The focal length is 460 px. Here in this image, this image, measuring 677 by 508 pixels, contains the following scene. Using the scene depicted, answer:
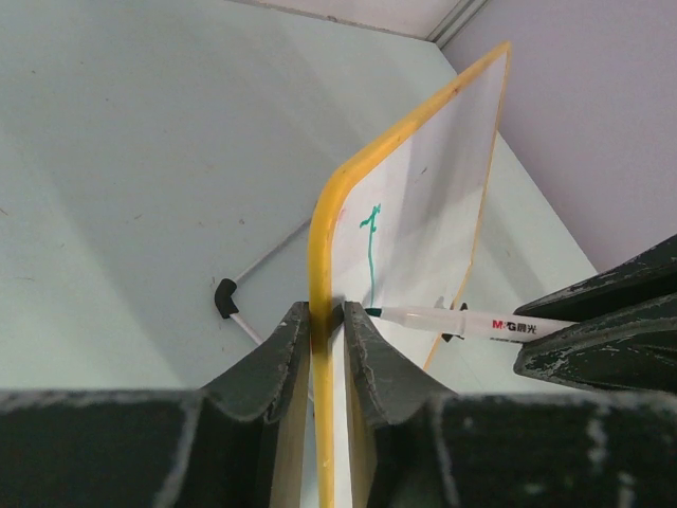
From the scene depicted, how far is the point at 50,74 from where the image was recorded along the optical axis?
0.970 feet

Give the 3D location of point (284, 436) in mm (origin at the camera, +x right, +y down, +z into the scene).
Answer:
(-8, 28, 69)

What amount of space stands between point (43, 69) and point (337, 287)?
28.0 centimetres

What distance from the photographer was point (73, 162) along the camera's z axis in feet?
0.902

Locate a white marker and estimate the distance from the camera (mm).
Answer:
(474,321), 161 mm

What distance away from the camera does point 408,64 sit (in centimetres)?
68.0

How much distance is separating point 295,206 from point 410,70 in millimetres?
402

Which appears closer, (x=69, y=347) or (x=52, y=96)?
(x=69, y=347)

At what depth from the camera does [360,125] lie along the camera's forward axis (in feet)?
1.656

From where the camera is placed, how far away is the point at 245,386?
0.258 ft

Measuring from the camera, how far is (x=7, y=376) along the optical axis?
20.4 centimetres

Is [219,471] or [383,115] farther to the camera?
[383,115]

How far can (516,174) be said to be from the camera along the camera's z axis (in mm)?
728

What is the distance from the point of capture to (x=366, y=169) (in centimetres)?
13.9

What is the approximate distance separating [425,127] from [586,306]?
0.293 ft

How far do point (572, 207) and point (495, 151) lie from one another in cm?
17.1

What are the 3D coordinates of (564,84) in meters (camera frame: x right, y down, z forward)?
(0.361, -0.271, 0.726)

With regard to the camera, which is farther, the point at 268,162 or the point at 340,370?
the point at 268,162
